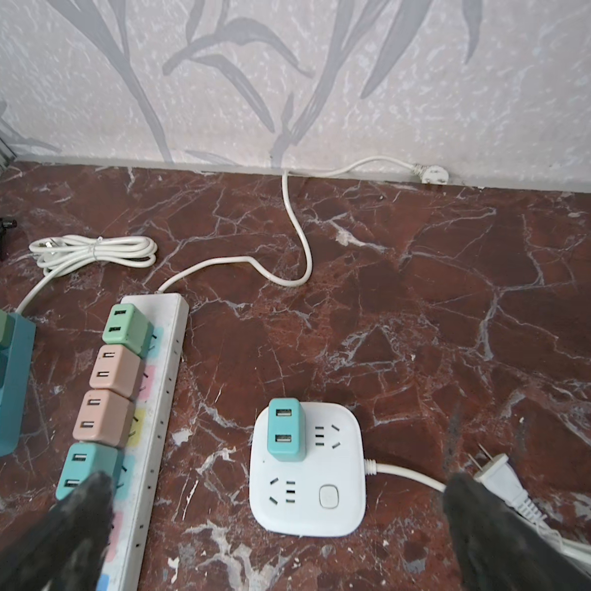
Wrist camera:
Suppose a coordinate system puts the teal USB adapter near [286, 429] at a higher x than the blue power strip near [14, 389]. Toward which image side, right or left, does x increase? Answer: right
Working up from the photo's lower edge, would the blue power strip near [14, 389] be met later than the white square socket block near [304, 516]? Answer: yes
In the camera image, which way does the gripper travel when it goes straight from the blue power strip near [14, 389] over to the teal USB adapter near [286, 429]: left or right? Answer: right
